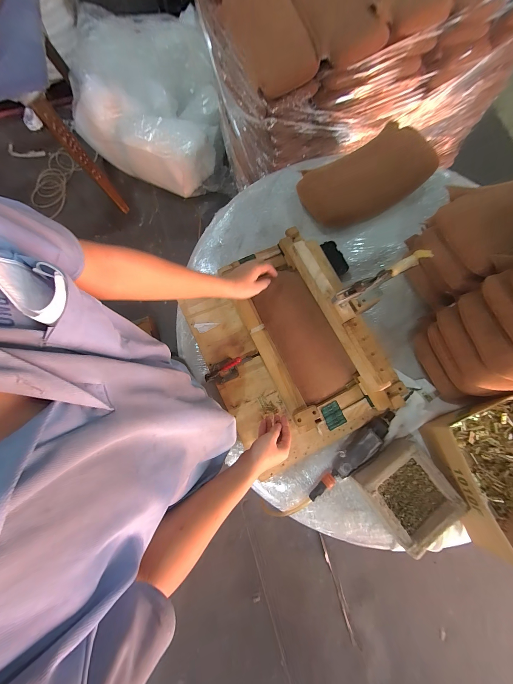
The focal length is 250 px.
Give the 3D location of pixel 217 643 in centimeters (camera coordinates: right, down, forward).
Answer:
(-18.8, 143.3, 117.6)

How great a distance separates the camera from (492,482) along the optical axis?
0.604 metres

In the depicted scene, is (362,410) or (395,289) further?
(395,289)

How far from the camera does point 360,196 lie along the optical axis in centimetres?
78.6

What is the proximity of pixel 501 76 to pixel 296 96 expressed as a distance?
2.729 ft

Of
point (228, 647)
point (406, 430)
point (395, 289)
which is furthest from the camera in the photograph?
point (228, 647)

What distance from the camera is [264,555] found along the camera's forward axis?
4.068 feet

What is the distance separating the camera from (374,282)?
1.729 ft

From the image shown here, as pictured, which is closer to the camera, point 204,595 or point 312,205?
point 312,205

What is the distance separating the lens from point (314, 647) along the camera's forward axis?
1.132m

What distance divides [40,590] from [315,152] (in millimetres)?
1267

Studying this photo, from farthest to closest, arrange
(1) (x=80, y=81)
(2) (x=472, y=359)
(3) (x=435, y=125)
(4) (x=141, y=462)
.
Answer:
(1) (x=80, y=81) > (3) (x=435, y=125) > (2) (x=472, y=359) > (4) (x=141, y=462)

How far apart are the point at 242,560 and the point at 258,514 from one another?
0.243 metres

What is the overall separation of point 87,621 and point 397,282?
2.787 feet

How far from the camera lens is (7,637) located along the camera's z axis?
12.4 cm

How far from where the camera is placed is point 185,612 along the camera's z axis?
119.8cm

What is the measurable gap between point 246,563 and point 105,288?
149.6 cm

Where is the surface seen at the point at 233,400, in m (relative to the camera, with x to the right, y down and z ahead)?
(-0.060, 0.152, 0.645)

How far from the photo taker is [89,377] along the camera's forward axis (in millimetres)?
202

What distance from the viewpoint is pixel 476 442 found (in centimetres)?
62.1

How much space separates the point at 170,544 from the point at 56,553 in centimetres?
26.9

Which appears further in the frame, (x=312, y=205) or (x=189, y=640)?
(x=189, y=640)

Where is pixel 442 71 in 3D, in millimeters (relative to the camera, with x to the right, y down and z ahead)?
(657, -955, 874)
